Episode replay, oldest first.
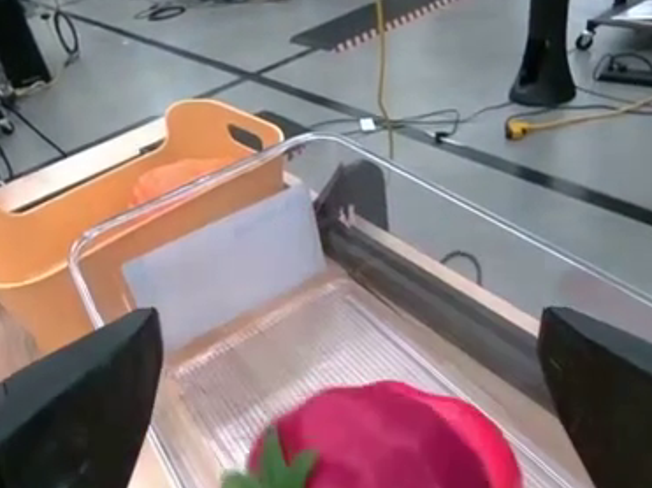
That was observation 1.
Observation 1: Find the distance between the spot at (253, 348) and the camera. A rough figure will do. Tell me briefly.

Approximately 1 foot.

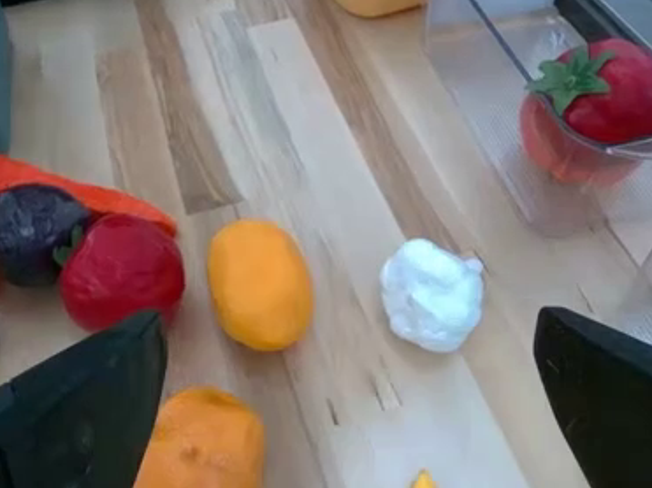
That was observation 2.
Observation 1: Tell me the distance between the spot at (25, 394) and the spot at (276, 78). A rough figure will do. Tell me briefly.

Looks like 10 feet.

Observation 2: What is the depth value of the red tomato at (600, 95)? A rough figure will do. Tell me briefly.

About 1 foot.

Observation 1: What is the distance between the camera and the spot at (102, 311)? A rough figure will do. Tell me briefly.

About 1 foot.

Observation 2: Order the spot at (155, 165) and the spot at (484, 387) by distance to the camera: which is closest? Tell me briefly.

Closer: the spot at (484, 387)

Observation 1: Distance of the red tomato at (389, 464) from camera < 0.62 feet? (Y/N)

Y

